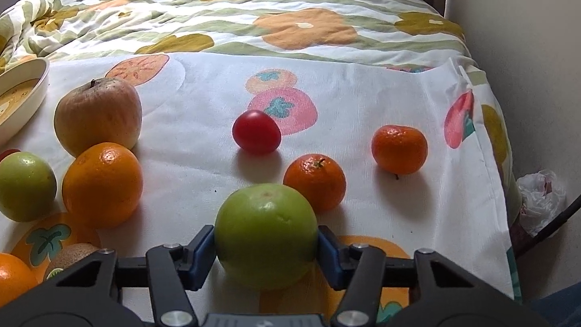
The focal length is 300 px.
viewer distance to the red tomato:
21 cm.
object width the green apple:
4 cm.
the red tomato - width:
4 cm.
farther from camera (the floral quilt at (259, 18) vs the green apple):
The floral quilt.
Distance (the red tomato at (255, 132), the white fruit-print cloth at (199, 106)):
8 cm.
line length the floral quilt to the green apple at (265, 235):
84 cm.
